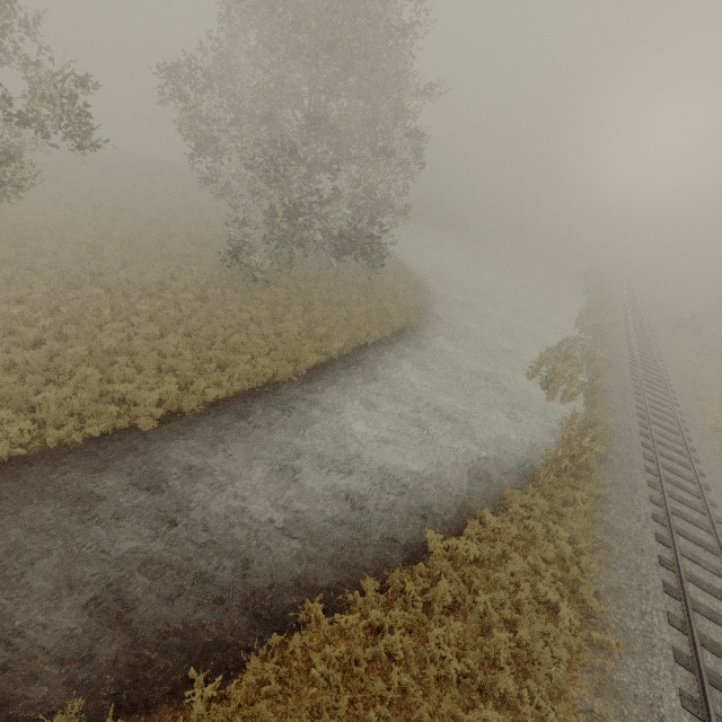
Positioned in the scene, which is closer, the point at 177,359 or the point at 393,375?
the point at 177,359

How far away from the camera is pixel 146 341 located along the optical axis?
564 inches

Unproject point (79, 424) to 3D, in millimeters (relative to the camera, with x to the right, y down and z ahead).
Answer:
(-8382, 1898, 10750)

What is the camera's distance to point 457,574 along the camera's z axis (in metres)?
9.62

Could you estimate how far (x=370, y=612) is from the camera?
26.9ft

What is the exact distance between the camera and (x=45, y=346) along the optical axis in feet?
42.7

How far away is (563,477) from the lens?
1359cm

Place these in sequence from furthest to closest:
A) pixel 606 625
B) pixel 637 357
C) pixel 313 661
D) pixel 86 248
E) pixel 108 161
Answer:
pixel 108 161 → pixel 637 357 → pixel 86 248 → pixel 606 625 → pixel 313 661

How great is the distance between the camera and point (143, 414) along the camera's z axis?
455 inches

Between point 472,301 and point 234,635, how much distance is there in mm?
28173

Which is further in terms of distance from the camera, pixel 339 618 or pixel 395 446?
pixel 395 446

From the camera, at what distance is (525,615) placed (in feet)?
29.8

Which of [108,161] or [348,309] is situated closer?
[348,309]

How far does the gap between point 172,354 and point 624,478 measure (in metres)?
18.6

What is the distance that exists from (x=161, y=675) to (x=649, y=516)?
589 inches

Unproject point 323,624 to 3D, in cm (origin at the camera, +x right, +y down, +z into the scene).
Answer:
(-82, 572, 784)

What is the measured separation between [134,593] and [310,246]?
61.6 feet

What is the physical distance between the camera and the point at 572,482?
13.8 meters

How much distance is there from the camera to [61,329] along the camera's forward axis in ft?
45.6

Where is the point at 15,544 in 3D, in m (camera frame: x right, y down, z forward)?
(-7.64, 4.05, 7.98)

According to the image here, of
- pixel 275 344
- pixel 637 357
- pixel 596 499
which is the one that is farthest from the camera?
pixel 637 357

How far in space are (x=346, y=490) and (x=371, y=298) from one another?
1530 cm
